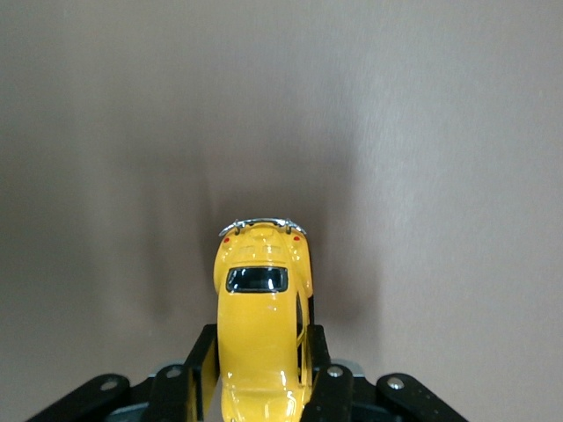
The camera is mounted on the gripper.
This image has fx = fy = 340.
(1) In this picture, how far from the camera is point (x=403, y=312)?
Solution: Maybe 16.9 cm.
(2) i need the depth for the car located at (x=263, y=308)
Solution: That's 14.0 cm.
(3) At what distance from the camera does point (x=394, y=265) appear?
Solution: Maybe 16.6 cm.
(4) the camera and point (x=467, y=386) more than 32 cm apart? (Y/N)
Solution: N
